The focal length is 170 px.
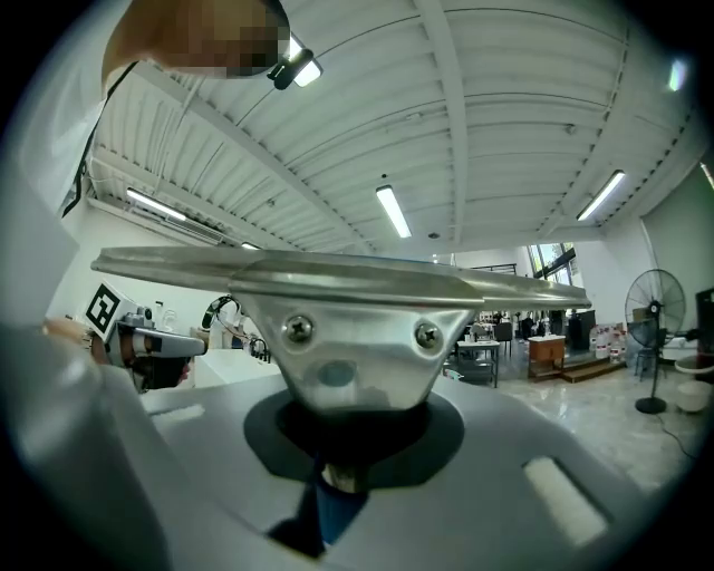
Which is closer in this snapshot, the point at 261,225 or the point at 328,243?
the point at 261,225

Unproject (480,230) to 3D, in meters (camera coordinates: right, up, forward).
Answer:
(2.413, 0.994, 2.843)

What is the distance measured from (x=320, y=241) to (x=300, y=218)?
96.3cm

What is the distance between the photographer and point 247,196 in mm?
2228

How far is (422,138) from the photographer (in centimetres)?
135.3

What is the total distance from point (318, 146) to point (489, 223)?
3.086 meters

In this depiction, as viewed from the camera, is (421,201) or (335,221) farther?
(335,221)

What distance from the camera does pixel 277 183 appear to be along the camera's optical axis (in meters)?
2.038

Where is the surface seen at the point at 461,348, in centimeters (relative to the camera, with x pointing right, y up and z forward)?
(179.4, -119.4, 255.7)

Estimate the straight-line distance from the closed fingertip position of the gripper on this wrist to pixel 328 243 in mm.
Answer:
3965

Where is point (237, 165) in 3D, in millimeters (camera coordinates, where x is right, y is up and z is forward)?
(-1559, 1474, 1628)

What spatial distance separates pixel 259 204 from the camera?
2.445 metres

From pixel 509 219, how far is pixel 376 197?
8.094ft

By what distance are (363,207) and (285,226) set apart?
167.7 cm

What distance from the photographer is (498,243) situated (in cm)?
285.3

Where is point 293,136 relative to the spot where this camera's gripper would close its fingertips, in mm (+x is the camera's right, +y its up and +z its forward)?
(-666, 1552, 1265)

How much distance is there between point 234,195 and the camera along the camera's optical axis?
7.126 feet

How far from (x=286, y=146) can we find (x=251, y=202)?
1337 millimetres

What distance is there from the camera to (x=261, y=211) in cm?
263.9

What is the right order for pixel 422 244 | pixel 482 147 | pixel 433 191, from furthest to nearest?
pixel 422 244, pixel 433 191, pixel 482 147

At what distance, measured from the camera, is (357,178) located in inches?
78.37

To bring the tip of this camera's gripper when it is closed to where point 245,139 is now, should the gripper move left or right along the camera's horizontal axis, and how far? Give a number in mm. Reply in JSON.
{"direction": "left", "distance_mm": 1180}

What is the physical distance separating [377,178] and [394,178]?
0.707ft

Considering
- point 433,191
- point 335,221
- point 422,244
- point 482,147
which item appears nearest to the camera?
point 482,147

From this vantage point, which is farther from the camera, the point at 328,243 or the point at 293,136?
the point at 328,243

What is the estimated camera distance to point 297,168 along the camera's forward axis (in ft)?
5.948
